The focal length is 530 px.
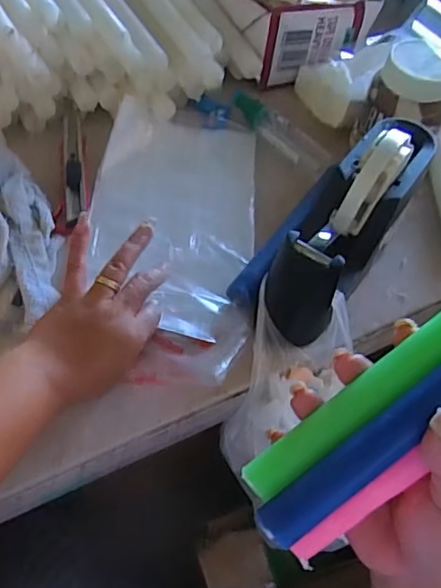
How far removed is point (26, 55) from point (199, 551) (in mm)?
716

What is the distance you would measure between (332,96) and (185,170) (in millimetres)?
183

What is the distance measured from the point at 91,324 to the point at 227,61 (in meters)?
0.404

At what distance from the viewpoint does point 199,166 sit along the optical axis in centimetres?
57.4

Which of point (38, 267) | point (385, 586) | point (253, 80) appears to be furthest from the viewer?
point (253, 80)

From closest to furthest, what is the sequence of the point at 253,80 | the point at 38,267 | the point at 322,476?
the point at 322,476 < the point at 38,267 < the point at 253,80

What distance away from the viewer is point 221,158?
1.911 ft

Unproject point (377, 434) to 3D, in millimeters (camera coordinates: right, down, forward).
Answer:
(75, 69, 259)

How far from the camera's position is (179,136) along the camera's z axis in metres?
0.595

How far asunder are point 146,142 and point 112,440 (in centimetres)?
33.4

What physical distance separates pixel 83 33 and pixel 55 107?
76 mm

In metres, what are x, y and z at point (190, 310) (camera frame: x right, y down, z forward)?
(-0.026, 0.015, 0.441)

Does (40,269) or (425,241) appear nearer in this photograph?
(40,269)

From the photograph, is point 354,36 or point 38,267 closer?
point 38,267

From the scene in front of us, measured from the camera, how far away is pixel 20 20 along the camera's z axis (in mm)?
503

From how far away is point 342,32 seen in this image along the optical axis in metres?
0.650

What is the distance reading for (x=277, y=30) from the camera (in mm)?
617

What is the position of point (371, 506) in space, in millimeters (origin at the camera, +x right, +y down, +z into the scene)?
(75, 107, 263)

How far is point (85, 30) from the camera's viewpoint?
54.5 centimetres

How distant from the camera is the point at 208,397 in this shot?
0.404 metres

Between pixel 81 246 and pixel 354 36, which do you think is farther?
pixel 354 36

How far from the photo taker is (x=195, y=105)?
2.043ft

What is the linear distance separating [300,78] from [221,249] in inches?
10.72
